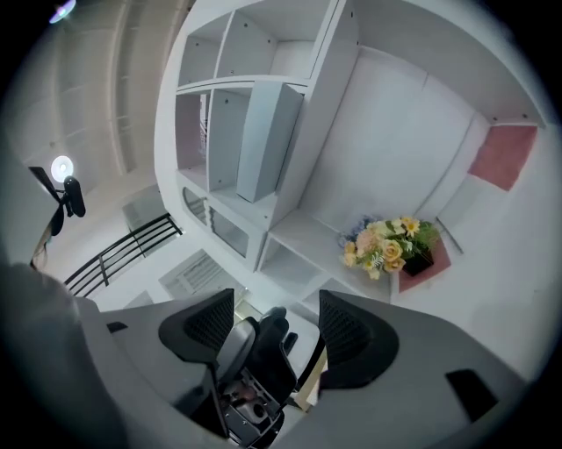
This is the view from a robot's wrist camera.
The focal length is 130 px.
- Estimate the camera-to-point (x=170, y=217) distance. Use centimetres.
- about 229.0 cm
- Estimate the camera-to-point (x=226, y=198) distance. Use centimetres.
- about 52.8 cm
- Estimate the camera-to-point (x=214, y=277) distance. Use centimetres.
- about 277.0 cm
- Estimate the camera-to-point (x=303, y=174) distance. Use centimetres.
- about 43.9 cm
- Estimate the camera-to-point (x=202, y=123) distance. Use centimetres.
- about 38.3 cm
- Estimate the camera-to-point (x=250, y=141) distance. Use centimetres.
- about 22.7 cm
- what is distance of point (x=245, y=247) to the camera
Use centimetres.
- about 59.6 cm
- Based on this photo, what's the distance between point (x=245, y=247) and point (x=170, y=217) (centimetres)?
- about 271.0 cm
